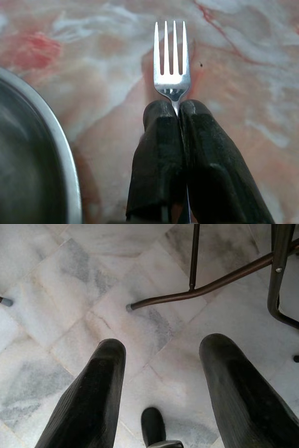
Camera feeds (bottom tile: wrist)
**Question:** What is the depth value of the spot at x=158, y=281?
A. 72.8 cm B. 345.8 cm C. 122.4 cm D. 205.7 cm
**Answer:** A

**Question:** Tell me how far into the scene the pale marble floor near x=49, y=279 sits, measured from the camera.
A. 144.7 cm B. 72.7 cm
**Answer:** B

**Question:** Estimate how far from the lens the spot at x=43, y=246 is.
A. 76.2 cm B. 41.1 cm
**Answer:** A

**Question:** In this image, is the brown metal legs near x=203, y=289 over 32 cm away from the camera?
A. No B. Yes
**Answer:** B

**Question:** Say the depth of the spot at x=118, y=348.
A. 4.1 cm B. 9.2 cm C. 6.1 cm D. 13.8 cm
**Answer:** B

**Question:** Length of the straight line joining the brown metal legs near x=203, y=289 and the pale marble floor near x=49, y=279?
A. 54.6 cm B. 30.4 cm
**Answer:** A

